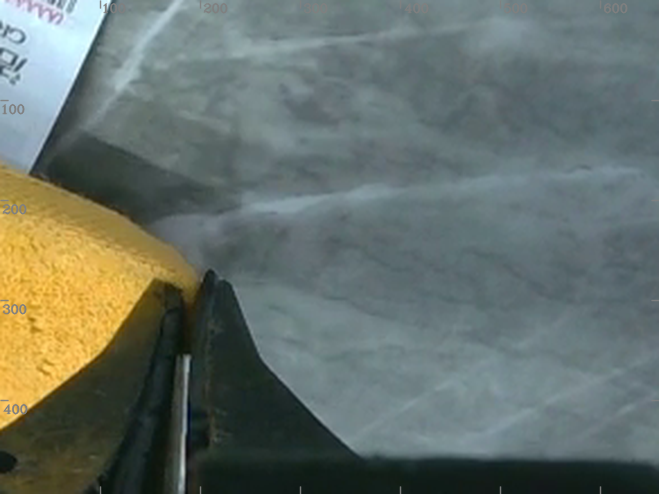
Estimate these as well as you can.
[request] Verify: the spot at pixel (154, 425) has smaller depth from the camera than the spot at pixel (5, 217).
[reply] Yes
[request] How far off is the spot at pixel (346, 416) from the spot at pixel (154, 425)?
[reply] Best guess: 103 mm.
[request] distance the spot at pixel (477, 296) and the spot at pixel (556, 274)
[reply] Straight line: 15 mm.
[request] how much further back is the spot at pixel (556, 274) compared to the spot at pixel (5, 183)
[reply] That's about 29 mm.
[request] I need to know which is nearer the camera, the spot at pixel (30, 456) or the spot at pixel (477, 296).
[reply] The spot at pixel (30, 456) sits closer.
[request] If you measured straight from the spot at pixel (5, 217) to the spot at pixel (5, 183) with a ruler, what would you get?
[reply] I get 8 mm.
